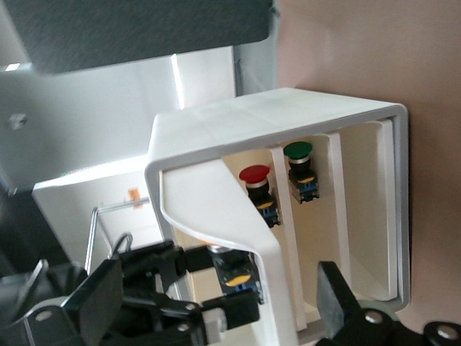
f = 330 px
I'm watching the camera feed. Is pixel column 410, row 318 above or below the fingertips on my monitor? below
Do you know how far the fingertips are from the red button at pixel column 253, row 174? 242 mm
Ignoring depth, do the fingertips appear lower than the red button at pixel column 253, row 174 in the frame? yes
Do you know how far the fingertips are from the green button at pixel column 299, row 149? 290 mm
